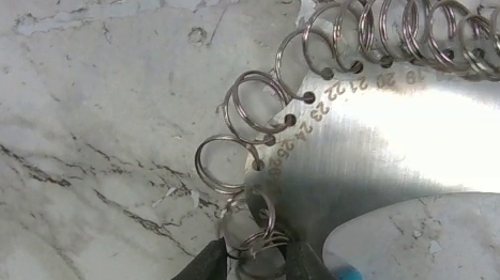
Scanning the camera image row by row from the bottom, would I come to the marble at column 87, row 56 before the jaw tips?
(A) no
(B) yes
A
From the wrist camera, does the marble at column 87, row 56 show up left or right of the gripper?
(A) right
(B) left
B
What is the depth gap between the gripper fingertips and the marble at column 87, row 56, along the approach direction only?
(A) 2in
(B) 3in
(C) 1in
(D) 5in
A
